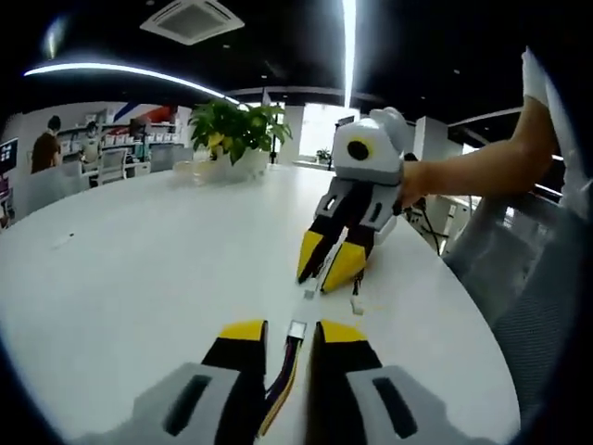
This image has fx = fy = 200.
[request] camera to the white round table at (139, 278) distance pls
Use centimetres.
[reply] 13.9
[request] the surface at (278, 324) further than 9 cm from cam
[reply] yep
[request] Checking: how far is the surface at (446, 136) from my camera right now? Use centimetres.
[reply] 335.3
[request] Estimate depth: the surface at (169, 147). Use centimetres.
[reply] 210.4
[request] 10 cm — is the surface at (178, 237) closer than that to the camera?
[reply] nope
